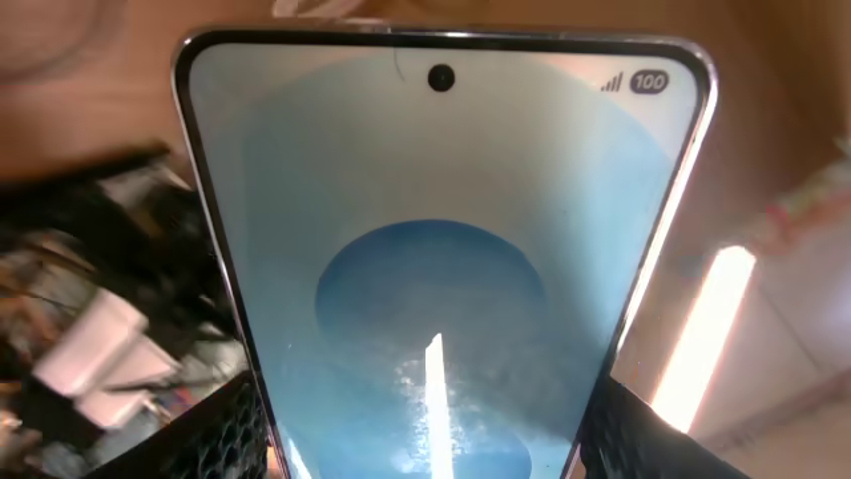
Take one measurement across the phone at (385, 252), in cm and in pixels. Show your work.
Real span ~ 7.1 cm
Edge pixels: (218, 252), (657, 252)
Span in pixels = 657 - 218 = 439 px
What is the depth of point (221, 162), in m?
0.063
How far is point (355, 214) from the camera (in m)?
0.066
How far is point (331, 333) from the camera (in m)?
0.077
